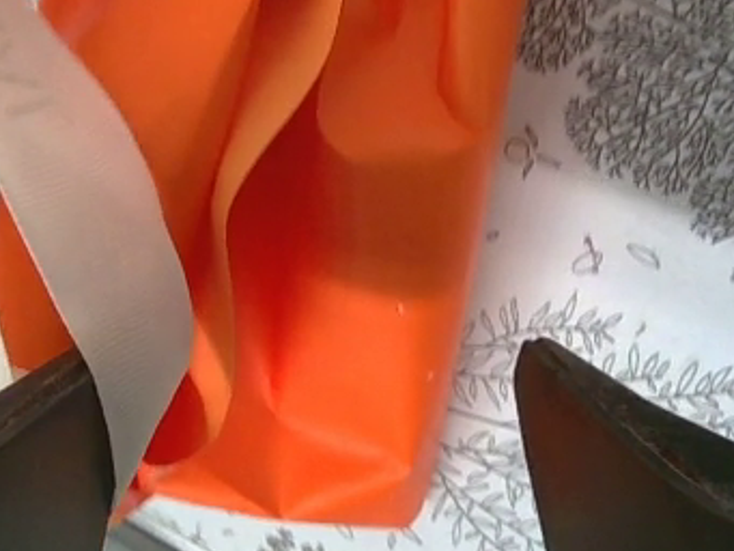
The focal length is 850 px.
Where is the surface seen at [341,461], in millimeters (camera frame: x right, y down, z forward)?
(-6, 43, 197)

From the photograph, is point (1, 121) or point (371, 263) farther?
point (371, 263)

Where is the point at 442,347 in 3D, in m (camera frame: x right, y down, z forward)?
(0.016, 0.015, 0.178)

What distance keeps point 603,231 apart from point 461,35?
6.4 cm

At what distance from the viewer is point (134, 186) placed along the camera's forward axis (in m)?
0.131

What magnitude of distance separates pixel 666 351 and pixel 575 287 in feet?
0.079

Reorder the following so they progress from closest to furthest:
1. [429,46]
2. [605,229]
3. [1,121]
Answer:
[1,121] → [429,46] → [605,229]

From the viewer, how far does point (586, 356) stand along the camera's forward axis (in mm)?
199

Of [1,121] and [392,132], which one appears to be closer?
[1,121]

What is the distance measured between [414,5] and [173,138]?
0.156 ft

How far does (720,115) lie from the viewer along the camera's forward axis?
0.557 feet

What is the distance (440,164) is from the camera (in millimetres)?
154

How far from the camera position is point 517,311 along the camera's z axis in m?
0.202

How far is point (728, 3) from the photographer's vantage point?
0.163 m

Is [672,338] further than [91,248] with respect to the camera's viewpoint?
Yes

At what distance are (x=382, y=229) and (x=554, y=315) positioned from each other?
0.057m

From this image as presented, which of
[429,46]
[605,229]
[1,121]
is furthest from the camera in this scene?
[605,229]

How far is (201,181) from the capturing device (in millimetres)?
142

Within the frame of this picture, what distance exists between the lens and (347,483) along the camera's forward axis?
19.8cm

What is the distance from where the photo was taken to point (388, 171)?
0.155 m

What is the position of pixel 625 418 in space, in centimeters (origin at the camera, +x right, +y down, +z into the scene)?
(3.1, 1.7, 10.4)

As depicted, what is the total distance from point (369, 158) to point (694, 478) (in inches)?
3.39

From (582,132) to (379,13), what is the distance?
0.059 m
